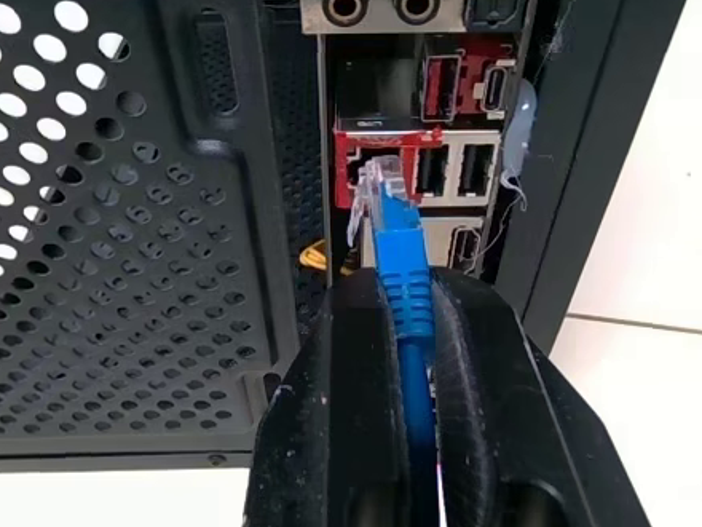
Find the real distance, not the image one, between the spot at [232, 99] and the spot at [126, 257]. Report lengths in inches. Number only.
1.8
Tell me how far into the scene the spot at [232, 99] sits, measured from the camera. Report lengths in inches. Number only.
4.6
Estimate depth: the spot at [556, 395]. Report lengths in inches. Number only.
2.7
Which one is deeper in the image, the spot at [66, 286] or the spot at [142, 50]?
spot at [66, 286]
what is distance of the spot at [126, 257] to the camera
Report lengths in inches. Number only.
5.5
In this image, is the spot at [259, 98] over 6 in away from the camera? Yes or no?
No.
